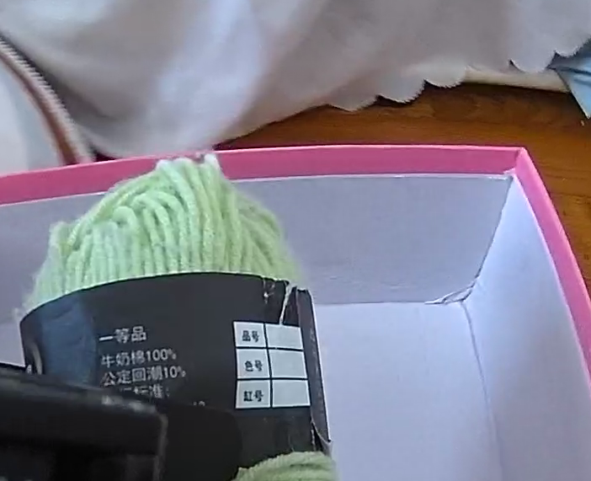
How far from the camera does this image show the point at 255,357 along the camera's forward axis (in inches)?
4.74

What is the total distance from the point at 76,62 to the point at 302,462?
1.048 ft

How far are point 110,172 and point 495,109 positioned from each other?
0.297m

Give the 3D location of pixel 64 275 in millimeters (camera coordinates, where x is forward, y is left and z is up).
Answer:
(126, 49, -7)

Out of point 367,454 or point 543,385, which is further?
point 367,454

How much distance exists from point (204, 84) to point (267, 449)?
287mm

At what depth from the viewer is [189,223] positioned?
130 millimetres

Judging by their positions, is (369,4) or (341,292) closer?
(341,292)

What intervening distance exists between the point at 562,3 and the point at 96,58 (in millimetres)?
291

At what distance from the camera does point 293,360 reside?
12.7cm

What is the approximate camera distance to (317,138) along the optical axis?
41.2 cm

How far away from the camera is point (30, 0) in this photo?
33.2 centimetres

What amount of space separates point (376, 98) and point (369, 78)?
0.024 m

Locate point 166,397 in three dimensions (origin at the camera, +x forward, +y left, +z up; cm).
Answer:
(10.9, 2.3, -2.8)

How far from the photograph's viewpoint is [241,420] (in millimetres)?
114

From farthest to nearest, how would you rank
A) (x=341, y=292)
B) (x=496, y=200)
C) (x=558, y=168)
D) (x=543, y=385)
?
1. (x=558, y=168)
2. (x=341, y=292)
3. (x=496, y=200)
4. (x=543, y=385)

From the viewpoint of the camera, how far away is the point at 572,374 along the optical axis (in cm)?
21.0

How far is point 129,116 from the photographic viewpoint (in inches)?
15.47

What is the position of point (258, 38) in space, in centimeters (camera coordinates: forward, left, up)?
(32.7, 1.6, 11.0)

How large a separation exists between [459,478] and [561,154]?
245 millimetres

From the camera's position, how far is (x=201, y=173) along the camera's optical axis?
0.458ft

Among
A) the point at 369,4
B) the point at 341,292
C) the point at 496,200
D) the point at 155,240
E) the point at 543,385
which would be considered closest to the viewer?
the point at 155,240

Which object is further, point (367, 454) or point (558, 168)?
point (558, 168)
